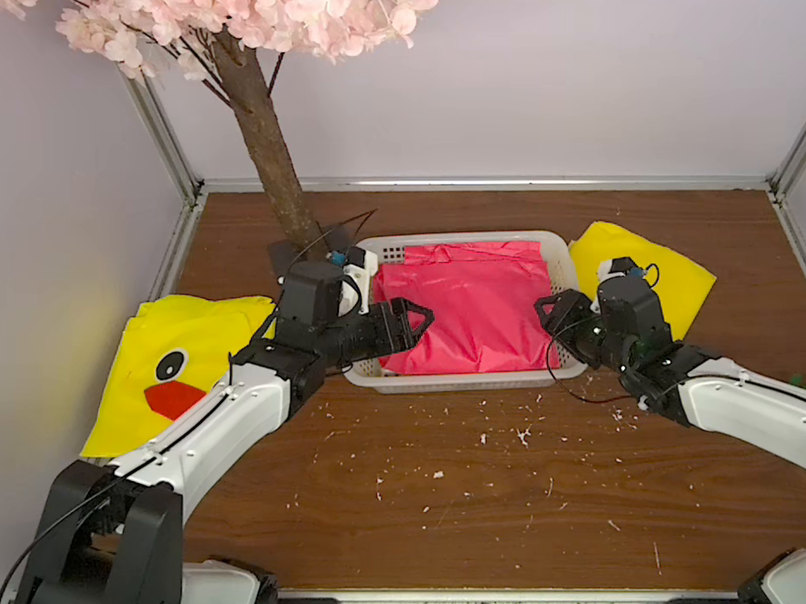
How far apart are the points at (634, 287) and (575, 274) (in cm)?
25.9
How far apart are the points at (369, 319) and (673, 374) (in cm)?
35.9
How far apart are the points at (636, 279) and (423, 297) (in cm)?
34.1
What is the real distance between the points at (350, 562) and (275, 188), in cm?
53.2
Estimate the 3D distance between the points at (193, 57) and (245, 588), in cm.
57.7
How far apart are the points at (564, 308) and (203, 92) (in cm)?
55.3
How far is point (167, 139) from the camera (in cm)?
114.9
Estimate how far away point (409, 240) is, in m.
1.022
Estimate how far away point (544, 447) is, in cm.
90.4
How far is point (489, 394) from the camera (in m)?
0.946
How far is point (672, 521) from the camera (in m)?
0.845
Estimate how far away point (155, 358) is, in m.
0.972
